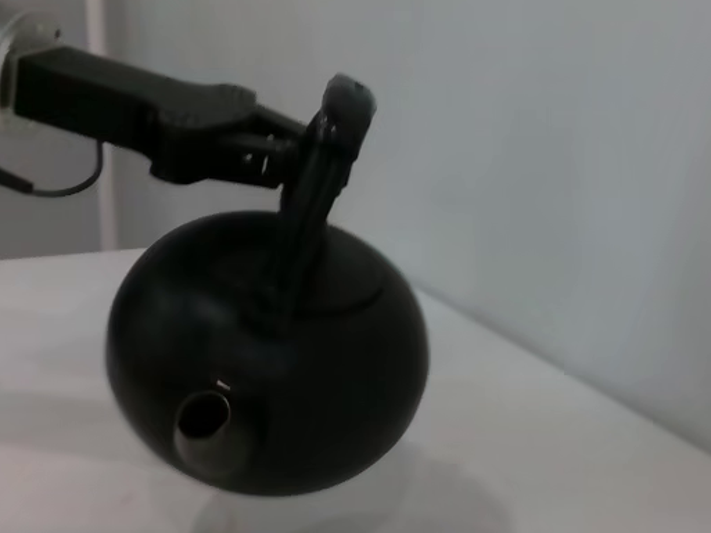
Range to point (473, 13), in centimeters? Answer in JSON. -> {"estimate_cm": 58.8}
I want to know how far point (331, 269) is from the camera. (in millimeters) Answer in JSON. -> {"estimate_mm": 329}
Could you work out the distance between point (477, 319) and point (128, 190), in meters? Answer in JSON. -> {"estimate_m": 0.952}
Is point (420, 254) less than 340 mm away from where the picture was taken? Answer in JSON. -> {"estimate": false}
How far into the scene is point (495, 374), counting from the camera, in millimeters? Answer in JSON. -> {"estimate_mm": 562}
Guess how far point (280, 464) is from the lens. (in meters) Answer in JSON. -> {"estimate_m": 0.308}
